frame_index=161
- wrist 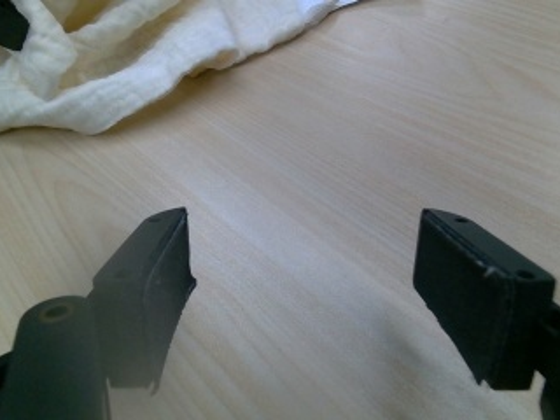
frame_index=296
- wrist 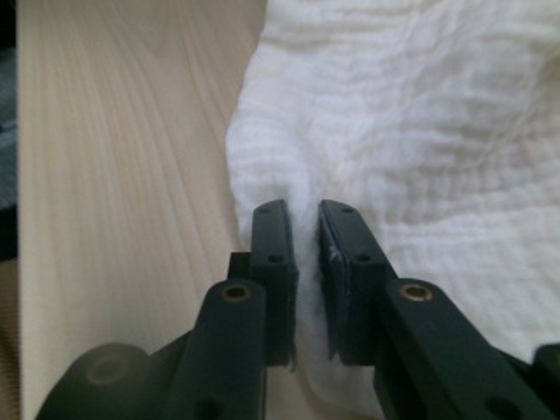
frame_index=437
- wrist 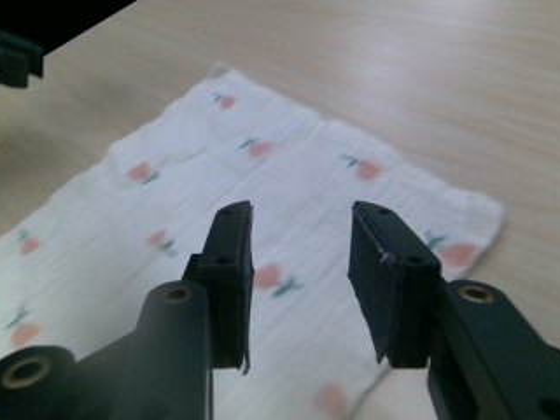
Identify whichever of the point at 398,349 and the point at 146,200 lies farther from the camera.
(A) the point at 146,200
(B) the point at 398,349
(A)
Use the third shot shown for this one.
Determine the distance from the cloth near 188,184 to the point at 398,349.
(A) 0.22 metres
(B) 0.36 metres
(A)
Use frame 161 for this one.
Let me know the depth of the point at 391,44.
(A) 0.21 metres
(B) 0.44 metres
(A)
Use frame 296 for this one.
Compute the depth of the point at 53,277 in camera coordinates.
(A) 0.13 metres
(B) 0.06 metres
(A)
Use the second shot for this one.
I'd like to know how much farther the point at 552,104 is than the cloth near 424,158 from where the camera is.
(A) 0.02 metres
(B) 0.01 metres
(A)
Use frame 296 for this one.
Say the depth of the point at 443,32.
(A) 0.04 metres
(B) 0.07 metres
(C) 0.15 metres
(C)
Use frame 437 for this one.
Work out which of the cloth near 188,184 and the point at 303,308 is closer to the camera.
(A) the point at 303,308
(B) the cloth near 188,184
(A)
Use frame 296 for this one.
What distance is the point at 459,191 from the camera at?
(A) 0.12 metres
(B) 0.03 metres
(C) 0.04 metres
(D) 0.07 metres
(A)
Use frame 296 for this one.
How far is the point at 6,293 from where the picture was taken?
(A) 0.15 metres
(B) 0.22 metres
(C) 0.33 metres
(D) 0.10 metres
(B)
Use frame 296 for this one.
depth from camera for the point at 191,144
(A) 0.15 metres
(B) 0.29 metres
(A)
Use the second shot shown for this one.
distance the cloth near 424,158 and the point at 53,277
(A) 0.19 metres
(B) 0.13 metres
(B)
